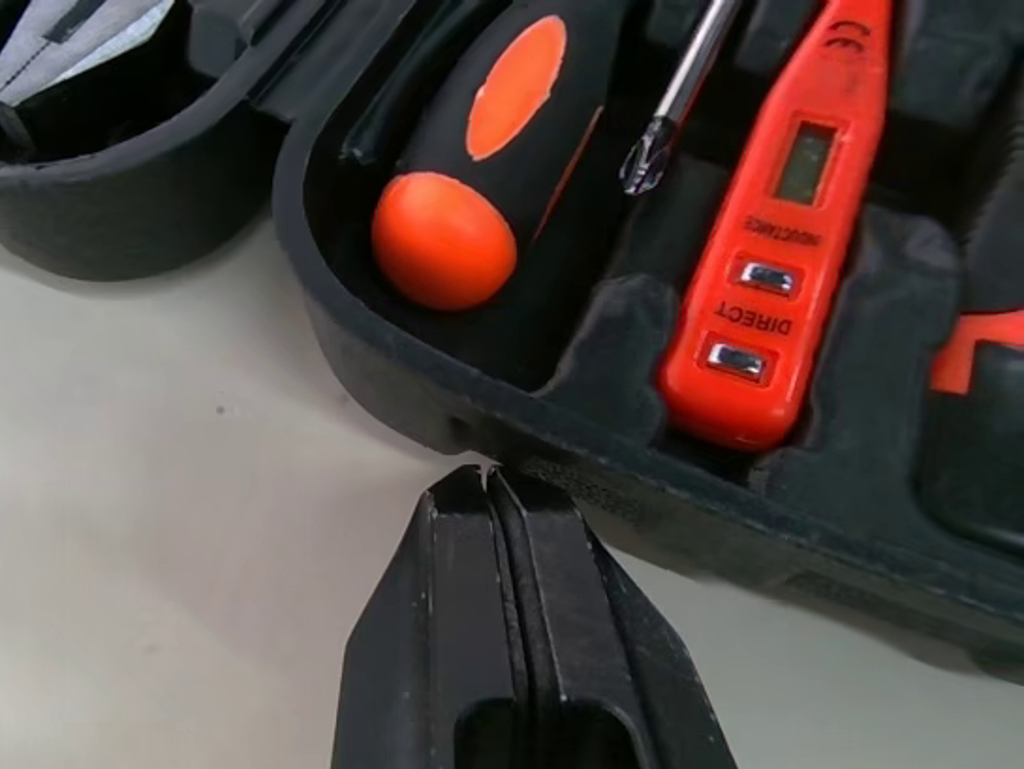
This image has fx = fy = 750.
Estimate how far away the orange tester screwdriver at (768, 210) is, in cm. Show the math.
Real size ~ 1.8 cm
Edge pixels: (724, 196), (849, 237)
Apparent size = sqrt((849 - 724)**2 + (237 - 196)**2) = 132 px
Distance from the camera = focal length * real size / apparent size = 750 * 1.8 / 132 = 10.2 cm
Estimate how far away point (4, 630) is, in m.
0.099
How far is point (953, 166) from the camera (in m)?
0.109
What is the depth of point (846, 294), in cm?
9.8
